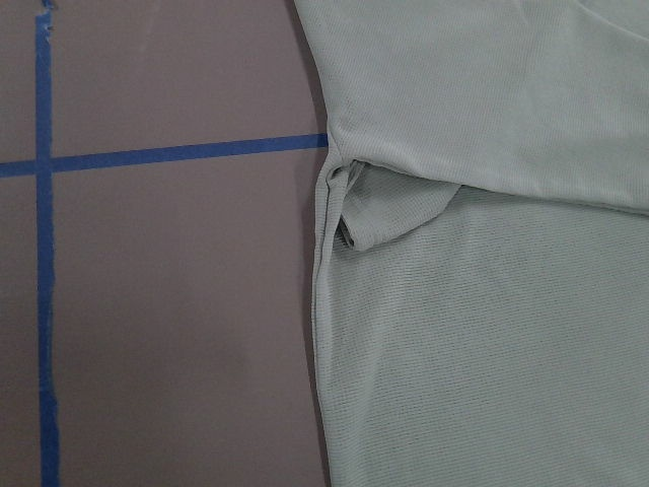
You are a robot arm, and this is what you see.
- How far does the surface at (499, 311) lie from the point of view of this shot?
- around 0.306 m
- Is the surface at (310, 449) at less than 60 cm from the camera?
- yep
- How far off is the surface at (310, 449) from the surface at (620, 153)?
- around 0.294 m
